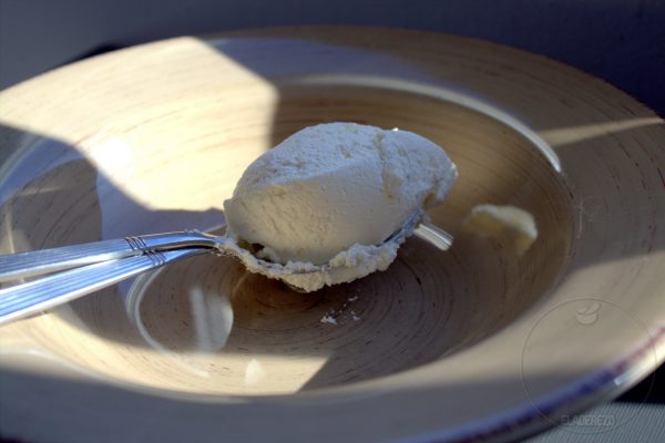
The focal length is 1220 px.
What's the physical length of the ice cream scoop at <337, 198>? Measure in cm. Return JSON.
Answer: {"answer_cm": 6.7}
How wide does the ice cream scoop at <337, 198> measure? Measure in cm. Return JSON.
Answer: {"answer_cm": 4.5}
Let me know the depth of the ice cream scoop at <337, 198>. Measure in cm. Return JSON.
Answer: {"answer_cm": 34.1}
